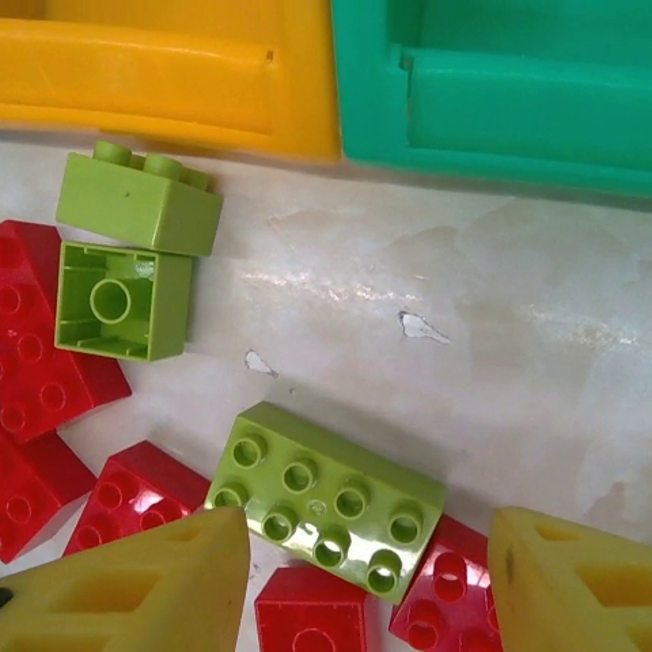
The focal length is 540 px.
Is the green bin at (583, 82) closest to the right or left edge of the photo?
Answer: right
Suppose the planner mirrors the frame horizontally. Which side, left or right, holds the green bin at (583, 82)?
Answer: left
